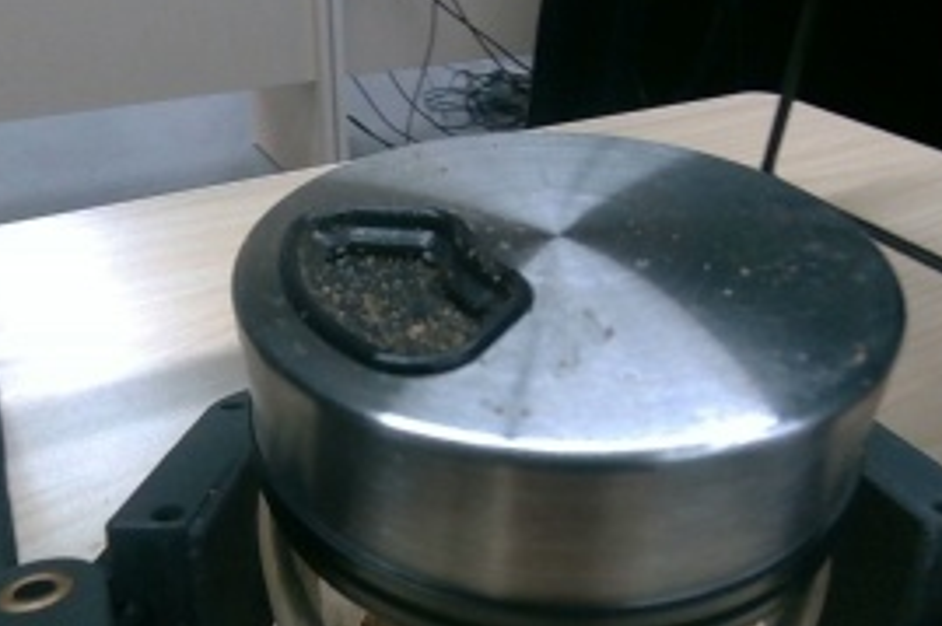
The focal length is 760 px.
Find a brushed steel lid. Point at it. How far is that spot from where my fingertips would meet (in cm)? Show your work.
Where the fingertips would meet: pixel (526, 425), depth ≈ 11.4 cm
Brushed steel lid: pixel (572, 323), depth ≈ 6.7 cm
Ahead = object depth - fingertip depth = 6.7 - 11.4 = -4.7 cm
Right of the fingertips ≈ 0.0 cm
Down from the fingertips ≈ -1.2 cm
Straight-line distance = sqrt(ahead^2 + right^2 + down^2) = sqrt((-4.7)^2 + 0.0^2 + (-1.2)^2) = 4.9 cm
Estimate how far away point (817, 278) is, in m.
0.072
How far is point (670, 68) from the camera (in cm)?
134.6
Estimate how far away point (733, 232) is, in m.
0.078
